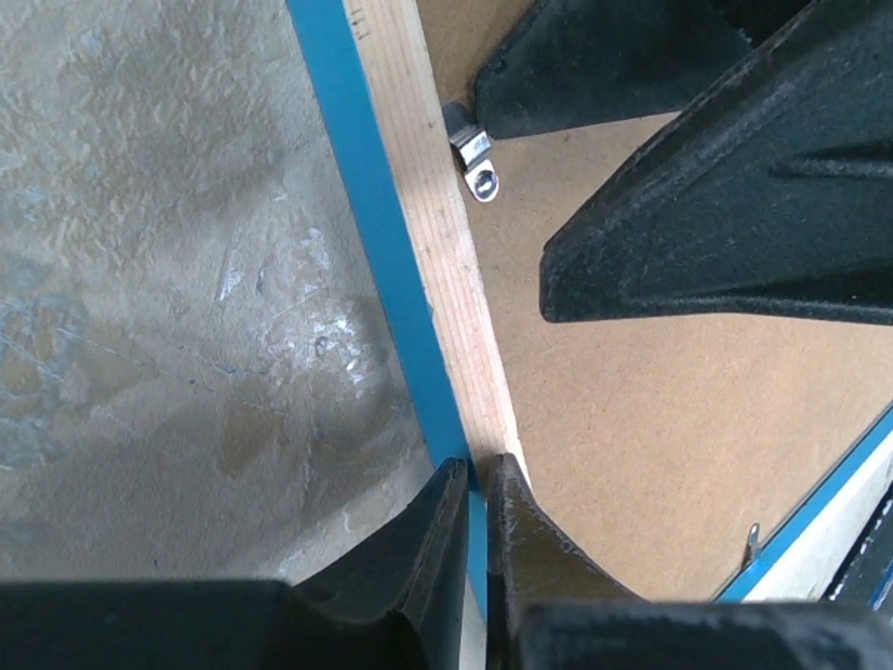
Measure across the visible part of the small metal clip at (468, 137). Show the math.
Actual size ~ 2.3 cm
Endpoints: (455, 103), (493, 199)
Size in the image = sqrt((493 - 455)**2 + (199 - 103)**2) = 103 px
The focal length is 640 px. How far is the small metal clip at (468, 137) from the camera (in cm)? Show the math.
Distance from the camera = focal length * actual size / size in the image = 640 * 2.3 / 103 = 14.3 cm
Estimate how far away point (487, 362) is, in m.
0.14
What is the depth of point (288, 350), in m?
0.13
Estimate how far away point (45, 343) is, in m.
0.10
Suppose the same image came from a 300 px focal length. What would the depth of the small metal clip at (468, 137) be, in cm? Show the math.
Distance from the camera = focal length * actual size / size in the image = 300 * 2.3 / 103 = 6.7 cm
